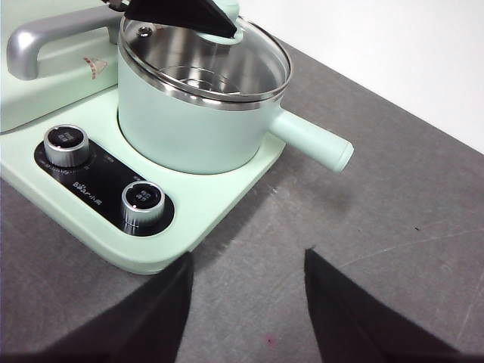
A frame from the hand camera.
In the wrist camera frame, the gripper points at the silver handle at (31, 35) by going up.
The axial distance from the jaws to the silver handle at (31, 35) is 19.9 cm.
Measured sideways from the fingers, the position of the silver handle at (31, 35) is 17.8 cm to the left.
